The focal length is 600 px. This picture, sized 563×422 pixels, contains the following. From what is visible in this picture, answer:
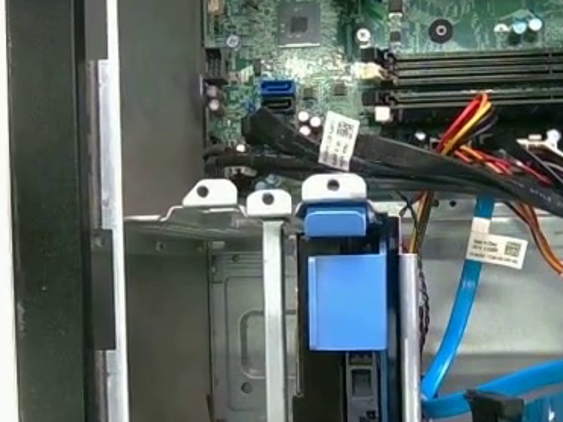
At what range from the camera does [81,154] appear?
0.162 metres

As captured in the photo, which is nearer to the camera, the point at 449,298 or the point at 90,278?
the point at 90,278

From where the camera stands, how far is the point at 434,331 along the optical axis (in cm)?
30.7

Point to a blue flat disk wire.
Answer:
[528,410]

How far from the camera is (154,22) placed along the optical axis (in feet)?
0.792

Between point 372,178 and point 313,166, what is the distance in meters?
0.025

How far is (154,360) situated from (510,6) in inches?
9.30

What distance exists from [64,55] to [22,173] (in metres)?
0.032

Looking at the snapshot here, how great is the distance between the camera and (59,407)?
6.12 inches

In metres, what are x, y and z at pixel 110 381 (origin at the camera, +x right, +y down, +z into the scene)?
(-0.045, 0.045, 0.160)

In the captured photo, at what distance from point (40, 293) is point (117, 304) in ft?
0.062

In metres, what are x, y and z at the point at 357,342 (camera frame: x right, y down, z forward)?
(0.021, 0.036, 0.160)

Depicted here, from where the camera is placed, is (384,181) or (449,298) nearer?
(384,181)

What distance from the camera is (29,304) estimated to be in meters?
0.159

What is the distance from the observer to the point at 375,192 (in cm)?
25.2

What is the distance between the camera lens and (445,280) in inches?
12.15

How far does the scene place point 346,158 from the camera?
0.235m

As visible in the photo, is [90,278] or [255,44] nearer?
[90,278]
